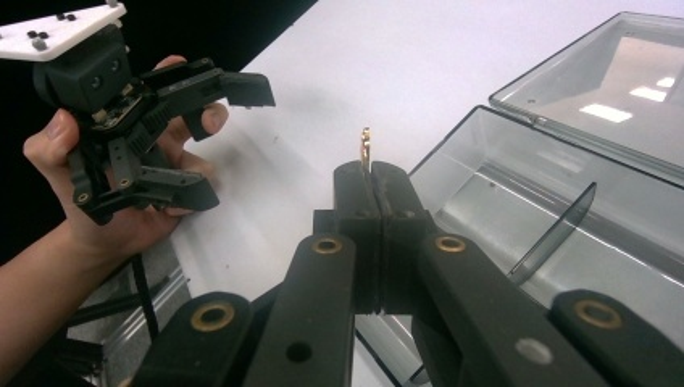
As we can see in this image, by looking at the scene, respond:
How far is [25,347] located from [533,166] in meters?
0.405

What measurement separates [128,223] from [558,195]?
0.968ft

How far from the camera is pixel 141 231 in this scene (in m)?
0.286

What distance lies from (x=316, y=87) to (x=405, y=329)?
23.0 centimetres

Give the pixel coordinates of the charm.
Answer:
(367, 145)

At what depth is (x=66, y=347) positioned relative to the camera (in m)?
1.129

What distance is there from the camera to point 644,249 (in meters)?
0.152

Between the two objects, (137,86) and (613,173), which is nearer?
(613,173)

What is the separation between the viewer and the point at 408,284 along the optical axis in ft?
0.278

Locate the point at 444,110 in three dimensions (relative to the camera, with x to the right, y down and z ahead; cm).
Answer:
(7.2, -5.9, 24.3)

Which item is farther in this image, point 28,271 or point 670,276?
point 28,271

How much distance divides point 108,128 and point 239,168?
0.382 feet

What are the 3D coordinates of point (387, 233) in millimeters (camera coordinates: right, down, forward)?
(11, 9, 83)

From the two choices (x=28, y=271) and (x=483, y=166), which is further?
(x=28, y=271)

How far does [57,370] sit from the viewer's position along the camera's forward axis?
389 mm

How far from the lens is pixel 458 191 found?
207mm

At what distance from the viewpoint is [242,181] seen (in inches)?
11.99

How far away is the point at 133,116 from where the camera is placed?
0.226 metres
